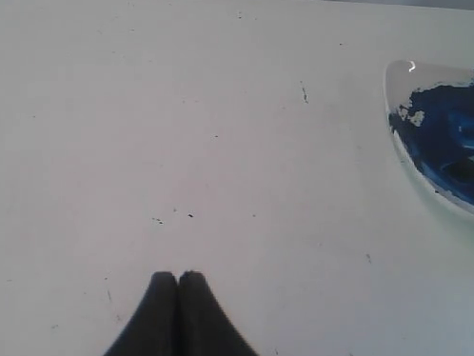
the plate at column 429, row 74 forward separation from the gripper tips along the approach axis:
35.8 centimetres.
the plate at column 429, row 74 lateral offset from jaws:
Right: 24.5 centimetres.
